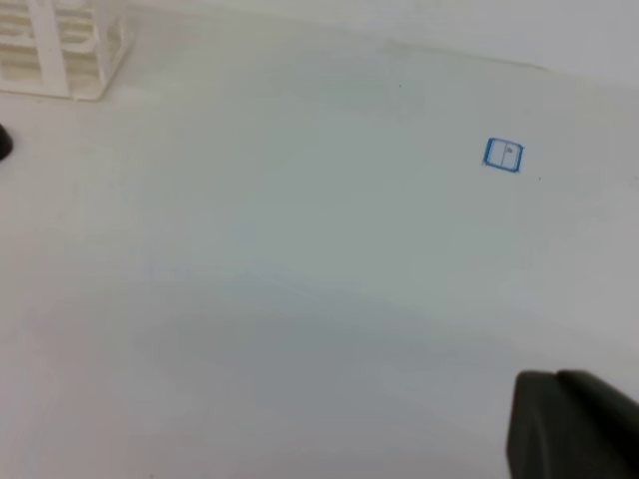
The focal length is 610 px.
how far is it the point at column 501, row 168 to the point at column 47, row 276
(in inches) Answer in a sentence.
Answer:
A straight line from the point at column 501, row 168 to the point at column 47, row 276 would be 12.2 in long.
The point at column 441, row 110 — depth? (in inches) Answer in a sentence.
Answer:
The estimated depth of the point at column 441, row 110 from the camera is 19.0 in.
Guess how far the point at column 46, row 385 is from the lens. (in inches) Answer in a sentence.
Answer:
The point at column 46, row 385 is at a depth of 10.7 in.
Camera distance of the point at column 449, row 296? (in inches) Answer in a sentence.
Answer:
The point at column 449, row 296 is at a depth of 13.7 in.
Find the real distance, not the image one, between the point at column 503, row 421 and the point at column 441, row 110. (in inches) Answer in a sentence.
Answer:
The distance from the point at column 503, row 421 to the point at column 441, row 110 is 10.7 in.
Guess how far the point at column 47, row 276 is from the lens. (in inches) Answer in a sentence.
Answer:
The depth of the point at column 47, row 276 is 12.4 in.
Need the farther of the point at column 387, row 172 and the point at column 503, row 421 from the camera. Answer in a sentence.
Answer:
Measured from the camera, the farther of the point at column 387, row 172 and the point at column 503, row 421 is the point at column 387, row 172.
